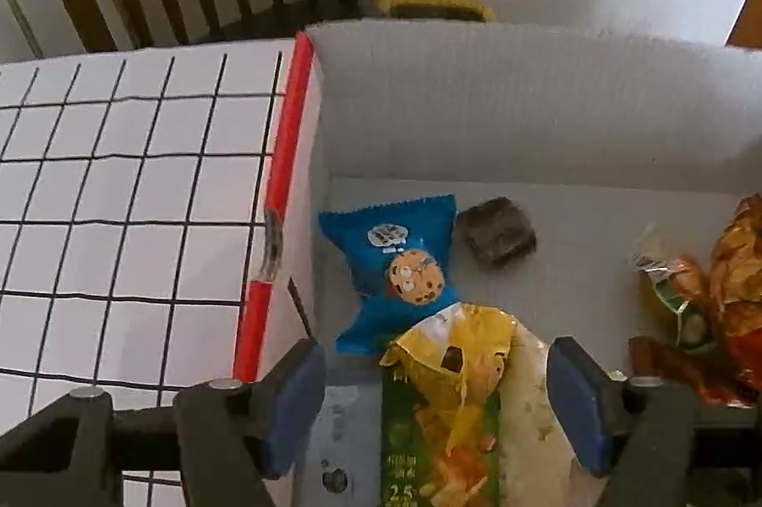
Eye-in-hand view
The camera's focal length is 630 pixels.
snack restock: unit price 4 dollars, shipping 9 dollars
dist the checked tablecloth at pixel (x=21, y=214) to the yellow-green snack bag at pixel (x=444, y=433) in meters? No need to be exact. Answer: About 0.29 m
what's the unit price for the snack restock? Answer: The unit price is 4 dollars.
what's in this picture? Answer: A robot gripper is over an open white box of packaged snacks, next to a white cloth with a black grid pattern.
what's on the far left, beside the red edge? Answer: white cloth with black grid lines
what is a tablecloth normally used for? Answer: covering a table
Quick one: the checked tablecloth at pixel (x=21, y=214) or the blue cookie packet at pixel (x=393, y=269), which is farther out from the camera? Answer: The checked tablecloth
